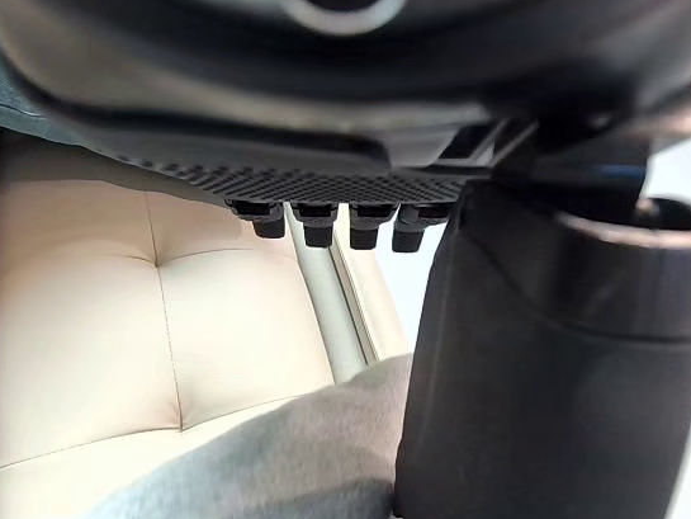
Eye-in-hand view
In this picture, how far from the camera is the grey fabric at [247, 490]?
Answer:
About 7 centimeters.
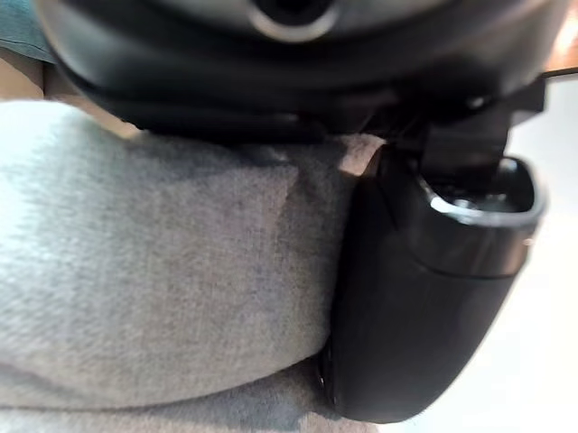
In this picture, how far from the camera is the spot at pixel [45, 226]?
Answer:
About 6 centimeters.
